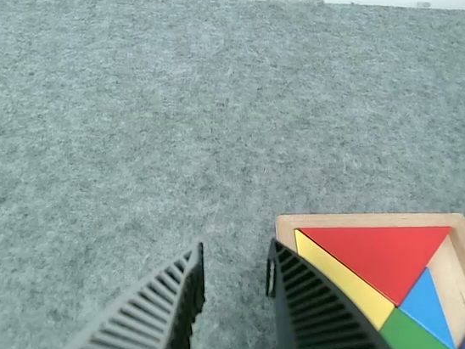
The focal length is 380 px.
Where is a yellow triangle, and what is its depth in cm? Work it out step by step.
Position in the image: (373, 305)
Opposite edges: (295, 230), (386, 318)
Size in pixels = √((386 - 295)² + (318 - 230)²) = 127 px
Actual size ≈ 6.8 cm
Depth = focal length × actual size / size in pixels = 380 × 6.8 / 127 = 20.3 cm
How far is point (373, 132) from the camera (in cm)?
29.5
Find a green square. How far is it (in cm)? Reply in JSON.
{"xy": [406, 336], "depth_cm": 19.7}
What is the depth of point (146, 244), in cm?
22.8
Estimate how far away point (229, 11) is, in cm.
38.1
